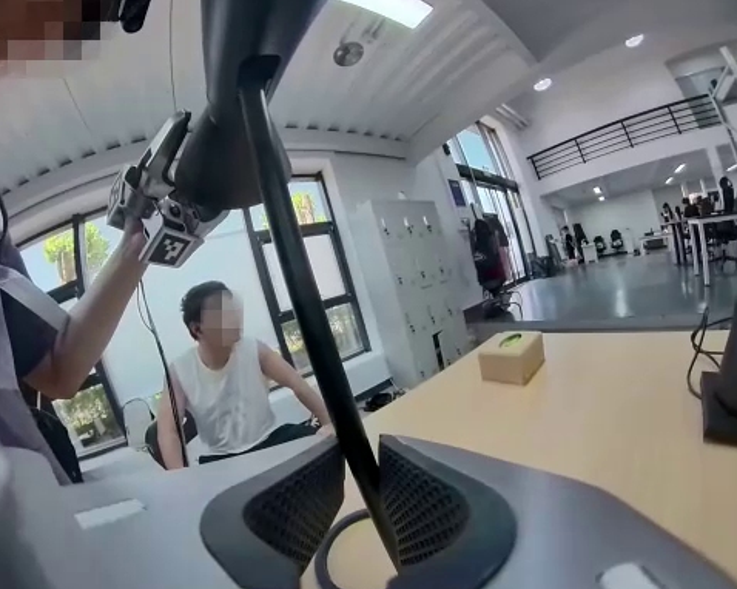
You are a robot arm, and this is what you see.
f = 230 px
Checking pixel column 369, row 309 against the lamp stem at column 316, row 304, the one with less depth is the lamp stem at column 316, row 304.
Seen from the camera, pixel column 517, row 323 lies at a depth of 2.41 metres.
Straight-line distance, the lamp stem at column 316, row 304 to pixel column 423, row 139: 3.34 metres.
